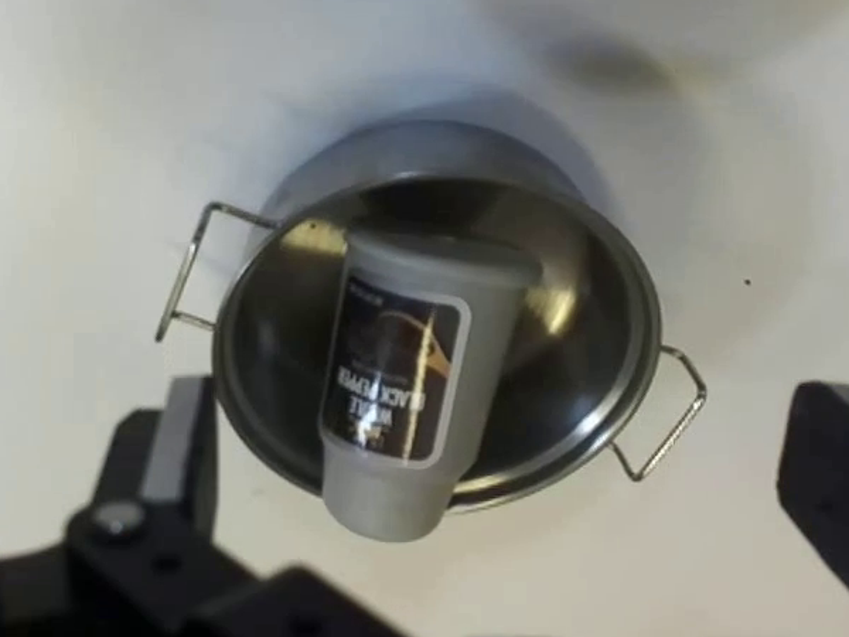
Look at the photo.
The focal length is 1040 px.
Roughly how far is the dark black-pepper label near column 396, row 329 from the silver pot near column 442, row 176 in the actual scene in inches?
Answer: 1.3
Quick one: is the dark black-pepper label under 2 inches wide? True or false?
Answer: true
Give the depth of the silver pot near column 442, row 176 relative to the camera. Use inches.
Answer: 8.4
